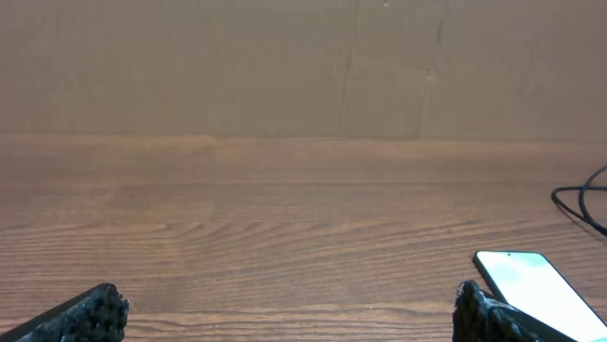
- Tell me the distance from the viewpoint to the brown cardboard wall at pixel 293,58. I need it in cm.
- That's 57.5cm.
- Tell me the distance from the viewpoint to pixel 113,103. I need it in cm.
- Maybe 57.0cm.
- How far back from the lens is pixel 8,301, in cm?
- 28.5cm or so.
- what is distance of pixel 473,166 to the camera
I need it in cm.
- Pixel 473,166 sits about 57.4cm away.
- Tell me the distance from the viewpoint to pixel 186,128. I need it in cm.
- It's roughly 60.4cm from the lens.
